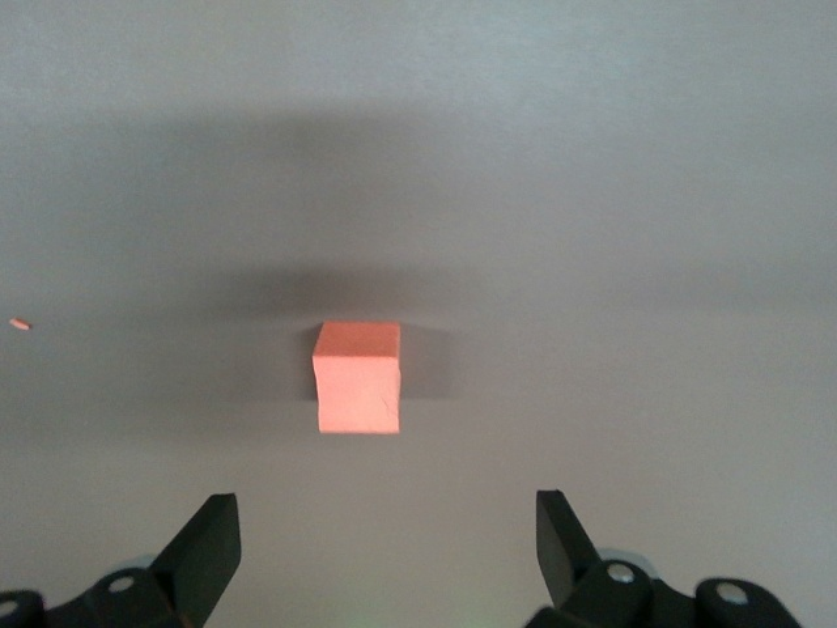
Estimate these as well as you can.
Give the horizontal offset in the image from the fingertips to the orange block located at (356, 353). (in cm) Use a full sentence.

The left/right gap between the gripper fingers and the orange block located at (356, 353) measures 3cm to the left.

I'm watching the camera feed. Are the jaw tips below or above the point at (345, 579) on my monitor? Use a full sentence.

The jaw tips appear above the point at (345, 579) in the image.

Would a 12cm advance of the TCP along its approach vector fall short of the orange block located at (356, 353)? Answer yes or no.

yes

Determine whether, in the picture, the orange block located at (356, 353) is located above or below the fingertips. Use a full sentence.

The orange block located at (356, 353) appears above the fingertips in the picture.

